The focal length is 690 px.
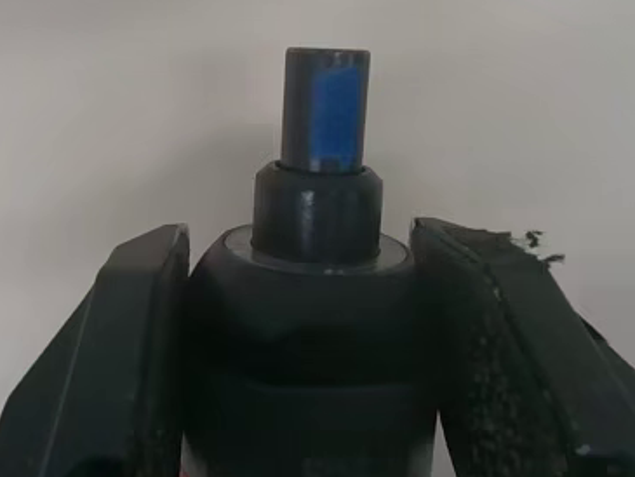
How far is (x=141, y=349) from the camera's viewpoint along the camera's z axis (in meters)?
0.066

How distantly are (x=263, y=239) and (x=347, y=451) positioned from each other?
0.088 feet

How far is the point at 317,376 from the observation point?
7.8 cm

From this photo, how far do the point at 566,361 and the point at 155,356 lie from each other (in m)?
0.039

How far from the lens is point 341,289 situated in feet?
0.266

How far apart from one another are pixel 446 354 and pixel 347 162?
2.6 centimetres

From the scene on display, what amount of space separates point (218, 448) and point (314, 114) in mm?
41

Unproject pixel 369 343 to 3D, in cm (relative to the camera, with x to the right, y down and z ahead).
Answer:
(0.6, 1.2, 8.0)

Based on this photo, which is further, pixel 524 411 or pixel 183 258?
pixel 183 258

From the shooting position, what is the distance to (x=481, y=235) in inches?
3.53

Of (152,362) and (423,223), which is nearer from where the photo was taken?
(152,362)

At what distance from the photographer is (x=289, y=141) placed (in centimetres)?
8.5

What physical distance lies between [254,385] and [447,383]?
2.4cm

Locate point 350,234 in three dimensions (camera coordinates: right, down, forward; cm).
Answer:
(0.4, -0.1, 8.4)

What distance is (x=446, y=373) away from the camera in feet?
0.288

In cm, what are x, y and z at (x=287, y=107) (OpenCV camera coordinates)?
(-0.4, -1.6, 8.4)

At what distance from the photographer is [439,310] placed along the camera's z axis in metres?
0.089

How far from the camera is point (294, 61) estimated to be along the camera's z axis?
0.082 meters

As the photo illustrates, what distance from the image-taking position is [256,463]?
8.0 cm

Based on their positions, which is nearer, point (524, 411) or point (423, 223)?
point (524, 411)

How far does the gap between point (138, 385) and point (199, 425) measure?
23 mm
